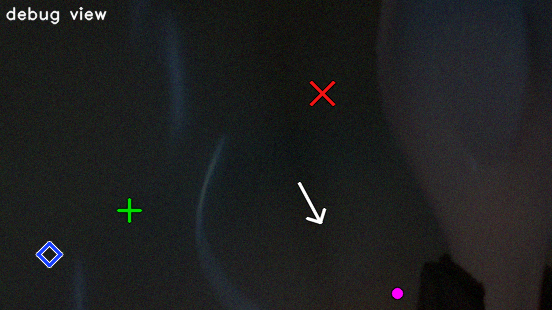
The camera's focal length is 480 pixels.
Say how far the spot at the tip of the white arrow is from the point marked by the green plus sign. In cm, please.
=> approximately 8.1 centimeters
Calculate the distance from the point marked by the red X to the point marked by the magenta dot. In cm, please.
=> approximately 10.2 centimeters
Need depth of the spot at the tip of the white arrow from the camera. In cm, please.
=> approximately 20.6 centimeters
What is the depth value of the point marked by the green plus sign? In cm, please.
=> approximately 20.3 centimeters
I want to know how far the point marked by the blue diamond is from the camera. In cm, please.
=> approximately 20.9 centimeters
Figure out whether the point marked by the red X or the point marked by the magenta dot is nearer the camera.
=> the point marked by the red X
